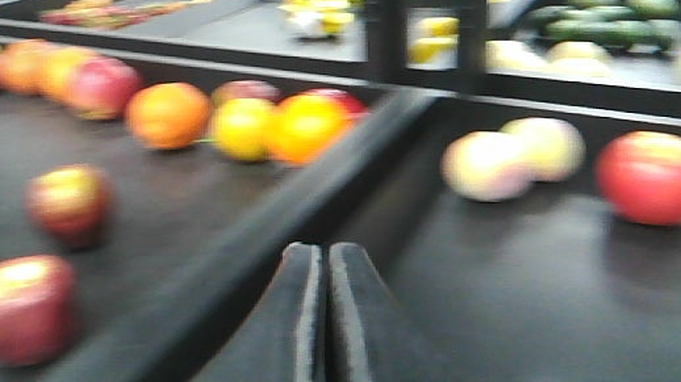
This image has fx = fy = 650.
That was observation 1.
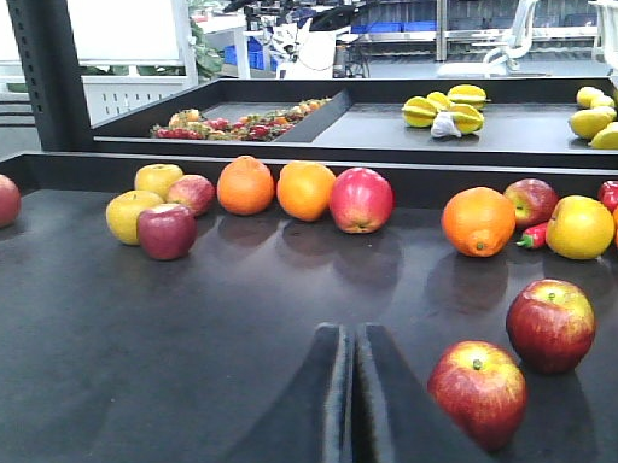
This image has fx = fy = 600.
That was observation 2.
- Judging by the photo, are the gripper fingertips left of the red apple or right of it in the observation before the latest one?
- Right
